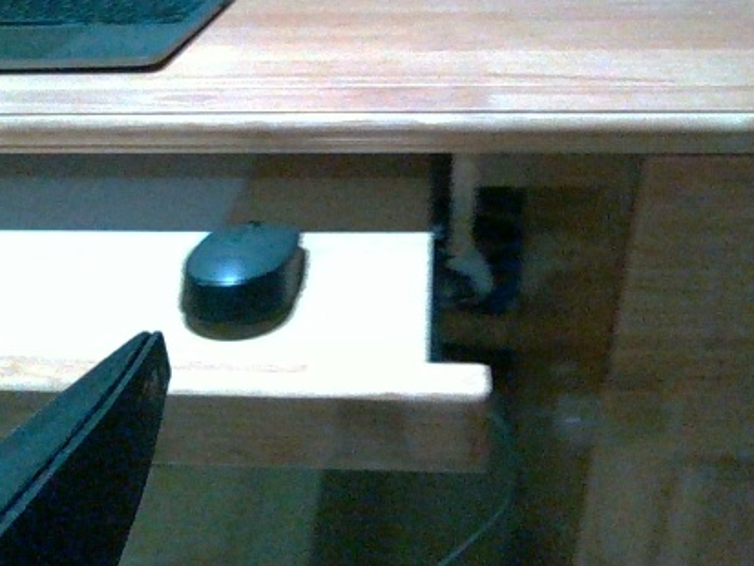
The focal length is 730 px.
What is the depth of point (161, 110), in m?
0.438
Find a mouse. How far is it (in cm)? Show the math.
Location: (247, 269)
Edge pixels: (183, 280), (302, 280)
Span in pixels = 302 - 183 = 119 px
Actual span: about 6.0 cm
Depth = focal length * actual span / span in pixels = 730 * 6.0 / 119 = 36.8 cm
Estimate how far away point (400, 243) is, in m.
0.421
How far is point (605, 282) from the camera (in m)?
0.487
